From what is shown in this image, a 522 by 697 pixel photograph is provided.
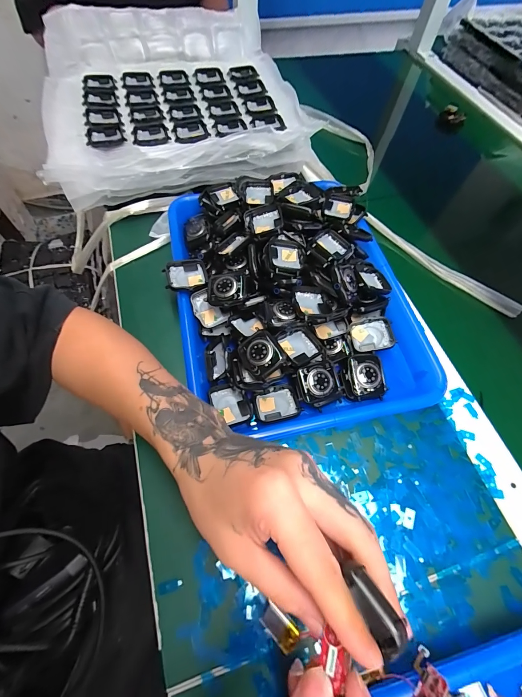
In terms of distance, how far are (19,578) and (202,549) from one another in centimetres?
19.7

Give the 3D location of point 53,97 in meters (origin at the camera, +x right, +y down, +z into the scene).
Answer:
(-0.301, -0.363, 0.431)

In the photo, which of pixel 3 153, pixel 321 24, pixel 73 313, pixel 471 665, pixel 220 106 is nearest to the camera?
pixel 471 665

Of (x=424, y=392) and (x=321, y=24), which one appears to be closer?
(x=424, y=392)

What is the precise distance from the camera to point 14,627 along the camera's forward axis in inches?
10.58

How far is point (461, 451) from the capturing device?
30.2 centimetres

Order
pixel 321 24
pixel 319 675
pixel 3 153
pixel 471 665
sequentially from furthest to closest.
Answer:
pixel 3 153 > pixel 321 24 > pixel 471 665 > pixel 319 675

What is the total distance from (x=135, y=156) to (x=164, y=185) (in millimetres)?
46

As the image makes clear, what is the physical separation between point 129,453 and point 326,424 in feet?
1.080

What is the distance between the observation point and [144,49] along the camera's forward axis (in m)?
0.518

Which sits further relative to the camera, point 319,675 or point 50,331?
point 50,331

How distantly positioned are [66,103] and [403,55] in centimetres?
78.5

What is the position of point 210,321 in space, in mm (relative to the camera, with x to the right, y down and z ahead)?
(-56, -31, 341)

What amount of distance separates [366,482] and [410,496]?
1.56 inches

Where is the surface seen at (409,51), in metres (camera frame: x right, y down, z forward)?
(0.343, -0.687, 0.696)

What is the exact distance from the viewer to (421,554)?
26.5cm

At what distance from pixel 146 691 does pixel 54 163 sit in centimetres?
58.3

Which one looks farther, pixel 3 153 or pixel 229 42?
pixel 3 153

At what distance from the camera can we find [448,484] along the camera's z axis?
28.9 centimetres

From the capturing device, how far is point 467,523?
277 millimetres

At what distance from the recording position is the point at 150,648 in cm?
32.1

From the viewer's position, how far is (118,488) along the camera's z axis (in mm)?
411

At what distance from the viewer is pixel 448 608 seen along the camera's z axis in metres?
0.251
